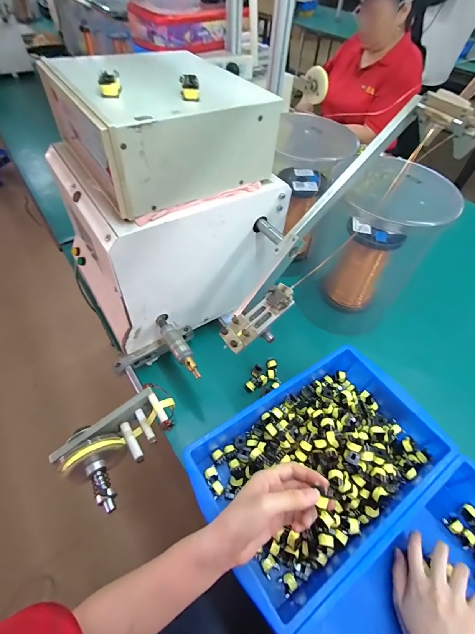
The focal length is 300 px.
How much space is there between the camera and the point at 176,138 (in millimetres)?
367

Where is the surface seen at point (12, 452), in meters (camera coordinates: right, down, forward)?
(-1.120, 0.674, 1.518)

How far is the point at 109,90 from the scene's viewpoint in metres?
0.37

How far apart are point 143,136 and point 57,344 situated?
1.58m

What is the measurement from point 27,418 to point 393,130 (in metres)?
1.89

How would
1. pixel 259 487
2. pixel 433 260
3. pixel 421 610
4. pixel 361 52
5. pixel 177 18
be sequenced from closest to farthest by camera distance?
pixel 259 487
pixel 421 610
pixel 177 18
pixel 433 260
pixel 361 52

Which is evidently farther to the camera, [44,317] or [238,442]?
[44,317]

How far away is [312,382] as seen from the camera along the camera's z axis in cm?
56.4

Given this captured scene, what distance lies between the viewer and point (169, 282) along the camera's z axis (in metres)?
0.50

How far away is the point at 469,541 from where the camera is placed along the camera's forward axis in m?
0.44

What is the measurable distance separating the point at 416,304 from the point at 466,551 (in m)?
0.79

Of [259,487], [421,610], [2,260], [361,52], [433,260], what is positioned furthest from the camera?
[2,260]

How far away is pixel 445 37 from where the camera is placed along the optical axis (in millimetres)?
1568

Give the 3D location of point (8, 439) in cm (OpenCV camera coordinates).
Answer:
(-113.8, 61.0, 151.4)

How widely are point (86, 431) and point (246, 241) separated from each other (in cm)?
40.8

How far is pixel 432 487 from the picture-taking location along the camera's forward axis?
42.6 cm

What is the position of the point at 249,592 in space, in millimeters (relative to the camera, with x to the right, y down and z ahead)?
(14, 320, 353)

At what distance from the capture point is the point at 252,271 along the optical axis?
0.61 meters

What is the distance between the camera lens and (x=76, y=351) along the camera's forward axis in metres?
1.67

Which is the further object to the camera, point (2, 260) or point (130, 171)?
point (2, 260)

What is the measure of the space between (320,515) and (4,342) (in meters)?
1.64

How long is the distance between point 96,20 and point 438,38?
173.4cm

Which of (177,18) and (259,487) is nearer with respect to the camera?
(259,487)
